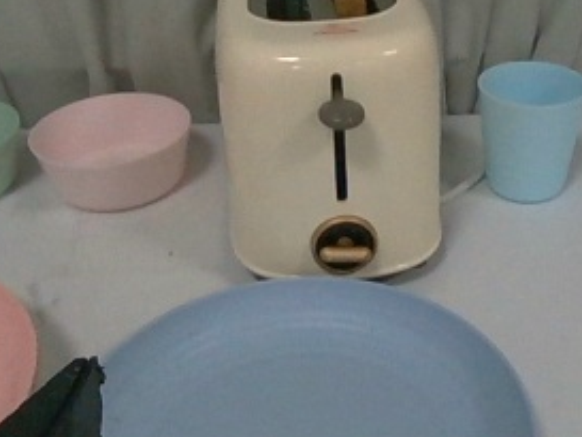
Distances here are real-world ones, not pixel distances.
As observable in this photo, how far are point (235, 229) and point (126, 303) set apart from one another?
8.2 centimetres

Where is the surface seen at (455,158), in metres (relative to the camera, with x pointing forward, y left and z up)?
(0.666, -0.130, 0.048)

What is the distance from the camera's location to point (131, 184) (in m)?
0.616

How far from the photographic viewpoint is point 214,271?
56.3cm

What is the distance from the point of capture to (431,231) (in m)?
0.524

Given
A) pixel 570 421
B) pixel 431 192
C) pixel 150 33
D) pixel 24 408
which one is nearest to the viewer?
pixel 24 408

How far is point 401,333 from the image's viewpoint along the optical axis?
19.03 inches

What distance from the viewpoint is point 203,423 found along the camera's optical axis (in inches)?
17.58

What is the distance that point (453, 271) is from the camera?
1.795 ft

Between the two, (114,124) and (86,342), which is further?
(114,124)

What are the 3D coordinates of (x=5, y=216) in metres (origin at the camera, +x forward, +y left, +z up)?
(0.637, 0.209, 0.002)

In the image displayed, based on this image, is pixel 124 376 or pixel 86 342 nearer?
pixel 124 376

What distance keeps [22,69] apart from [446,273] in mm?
389

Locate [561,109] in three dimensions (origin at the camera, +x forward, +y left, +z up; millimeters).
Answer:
(557, -182, 73)

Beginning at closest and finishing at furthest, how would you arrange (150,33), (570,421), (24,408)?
(24,408)
(570,421)
(150,33)

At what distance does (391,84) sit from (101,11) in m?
0.303

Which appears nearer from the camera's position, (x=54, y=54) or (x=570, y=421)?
(x=570, y=421)

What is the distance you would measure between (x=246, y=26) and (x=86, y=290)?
0.661ft

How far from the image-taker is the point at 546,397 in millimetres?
449

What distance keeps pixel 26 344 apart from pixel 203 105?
0.994 feet

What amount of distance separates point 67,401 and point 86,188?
1.767 feet

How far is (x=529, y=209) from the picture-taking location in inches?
23.65

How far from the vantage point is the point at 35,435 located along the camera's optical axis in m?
0.085
